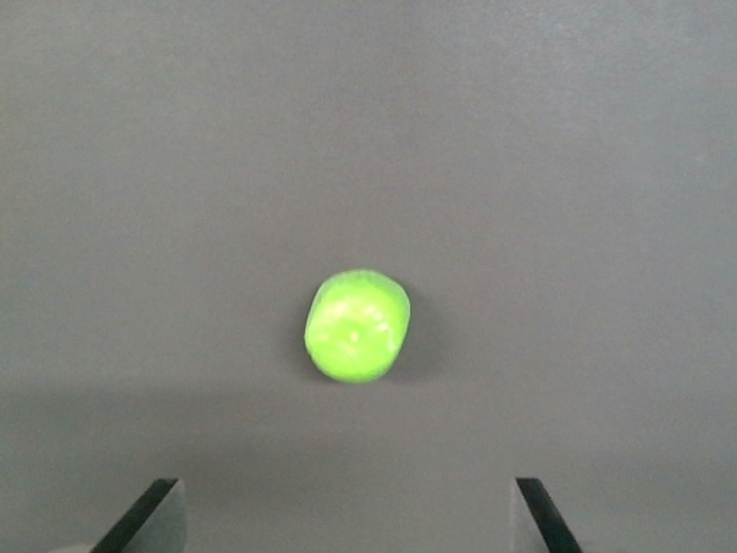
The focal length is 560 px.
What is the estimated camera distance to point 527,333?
415mm

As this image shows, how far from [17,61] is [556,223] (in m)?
0.399

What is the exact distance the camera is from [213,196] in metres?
0.407

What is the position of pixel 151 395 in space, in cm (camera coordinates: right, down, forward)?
(-16.9, 9.3, 43.1)

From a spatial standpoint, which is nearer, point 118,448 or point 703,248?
point 703,248

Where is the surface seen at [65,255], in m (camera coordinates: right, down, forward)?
(-0.226, -0.015, 0.417)

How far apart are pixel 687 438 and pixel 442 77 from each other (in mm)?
331

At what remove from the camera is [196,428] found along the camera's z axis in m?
0.434

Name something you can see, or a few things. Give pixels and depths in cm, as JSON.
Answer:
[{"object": "apple", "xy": [356, 326], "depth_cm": 34.9}]

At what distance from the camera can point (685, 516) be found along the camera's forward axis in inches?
17.04

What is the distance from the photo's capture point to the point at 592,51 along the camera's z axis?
38.5 cm

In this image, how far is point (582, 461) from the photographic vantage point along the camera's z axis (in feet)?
1.405

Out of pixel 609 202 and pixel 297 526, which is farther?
pixel 297 526

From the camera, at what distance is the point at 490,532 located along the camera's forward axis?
439 millimetres

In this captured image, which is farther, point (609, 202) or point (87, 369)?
point (87, 369)

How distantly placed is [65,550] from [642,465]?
1.562 ft

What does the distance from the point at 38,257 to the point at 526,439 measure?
39.6 cm

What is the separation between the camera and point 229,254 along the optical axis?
413 millimetres
